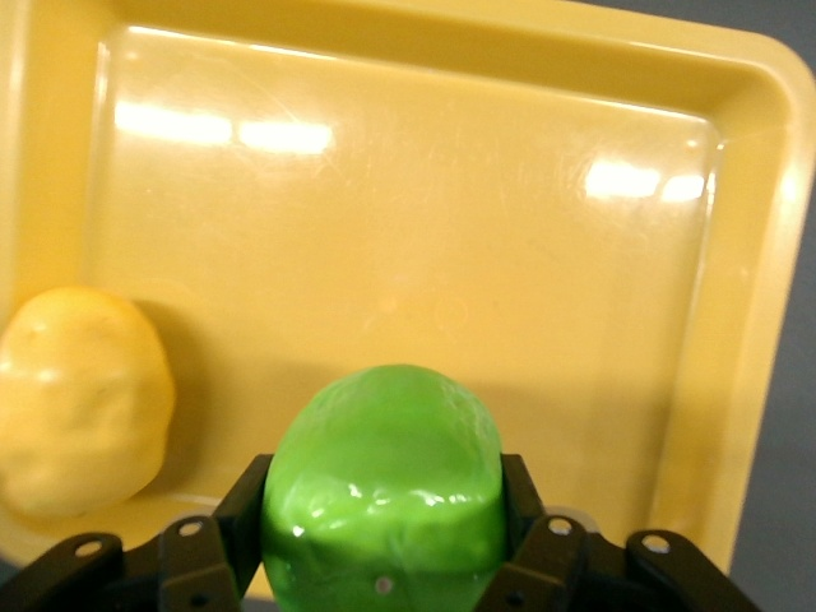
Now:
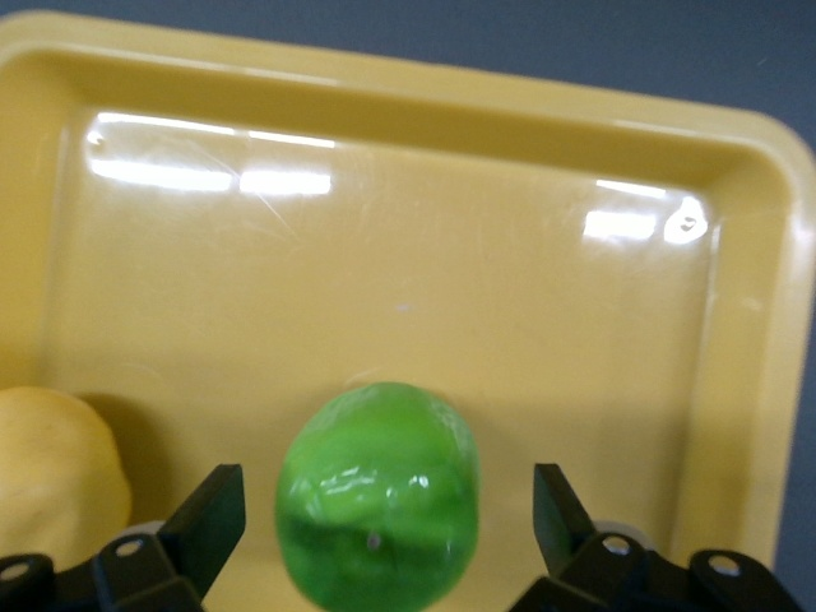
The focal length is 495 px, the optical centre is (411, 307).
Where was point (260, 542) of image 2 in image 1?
hidden
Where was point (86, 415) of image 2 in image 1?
[133, 313]
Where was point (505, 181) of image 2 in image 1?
[520, 104]
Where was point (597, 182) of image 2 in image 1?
[606, 109]
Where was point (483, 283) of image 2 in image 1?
[497, 201]
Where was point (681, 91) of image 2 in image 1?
[693, 16]
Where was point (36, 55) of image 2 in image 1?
out of view
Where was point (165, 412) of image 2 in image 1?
[200, 317]
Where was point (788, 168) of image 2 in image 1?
[790, 90]
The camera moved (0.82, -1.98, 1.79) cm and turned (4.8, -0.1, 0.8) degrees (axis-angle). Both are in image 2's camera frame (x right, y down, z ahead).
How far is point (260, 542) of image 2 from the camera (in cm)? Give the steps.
In image 1: hidden, so can't triangulate
Estimated depth ≈ 21.7 cm
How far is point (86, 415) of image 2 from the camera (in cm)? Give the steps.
In image 1: (133, 313)
Lens distortion: small
With the camera's turn undone = (133, 313) rotated by (-4.8, 0.1, -0.8) degrees = (133, 358)
Parallax in y = 358 − 415 = -57 px
Pixels from centre = 358 − 307 = 51 px
Depth = (focal length × move down − pixels from centre × move ahead) ÷ parallax = (495 × (-1.98) − 51 × 1.79) ÷ (-57) = (-980.1 − 91.29) ÷ (-57) = -1071.39 ÷ (-57) = 18.8 cm
